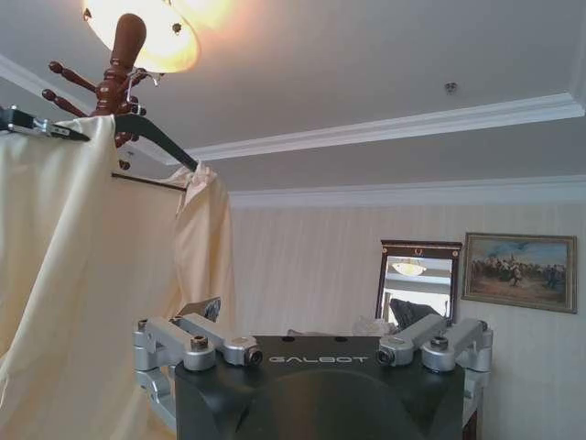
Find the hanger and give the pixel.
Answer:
(157, 137)

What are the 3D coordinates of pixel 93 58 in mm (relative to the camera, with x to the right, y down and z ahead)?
(-1497, -1263, 2734)

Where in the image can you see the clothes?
[64,276]

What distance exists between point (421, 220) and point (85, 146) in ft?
11.145

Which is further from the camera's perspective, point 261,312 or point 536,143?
point 261,312

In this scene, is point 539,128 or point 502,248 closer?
point 539,128

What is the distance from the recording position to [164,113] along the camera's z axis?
3.390 m

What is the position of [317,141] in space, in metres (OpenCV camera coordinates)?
(0.261, -0.731, 3.252)

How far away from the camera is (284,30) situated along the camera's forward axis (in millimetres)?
2155

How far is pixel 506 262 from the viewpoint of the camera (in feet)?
10.092

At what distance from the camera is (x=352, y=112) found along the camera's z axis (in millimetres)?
2870

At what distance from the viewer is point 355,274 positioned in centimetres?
379.2

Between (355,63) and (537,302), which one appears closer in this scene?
(355,63)

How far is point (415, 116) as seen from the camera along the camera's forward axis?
9.121ft

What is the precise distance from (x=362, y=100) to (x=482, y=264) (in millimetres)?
1814

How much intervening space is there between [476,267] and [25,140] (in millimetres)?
3391

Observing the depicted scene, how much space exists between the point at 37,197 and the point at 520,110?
2.798 meters

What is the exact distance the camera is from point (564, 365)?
2.685m

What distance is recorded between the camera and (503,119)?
8.084 ft
